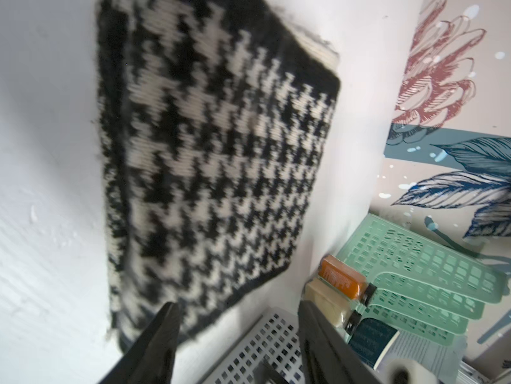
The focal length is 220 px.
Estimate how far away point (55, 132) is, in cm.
10.4
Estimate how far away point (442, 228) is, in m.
0.56
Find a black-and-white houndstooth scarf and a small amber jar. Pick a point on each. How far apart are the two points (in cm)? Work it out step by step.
Black-and-white houndstooth scarf: at (217, 93), depth ~ 10.3 cm
Small amber jar: at (342, 276), depth ~ 43.7 cm
Gap across the image ~ 30.4 cm
Depth gap = 43.7 - 10.3 = 33.4 cm
Straight-line distance = sqrt(gap across the image**2 + depth gap**2) = sqrt(30.4**2 + 33.4**2) = 45.2 cm
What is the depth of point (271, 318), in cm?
34.6
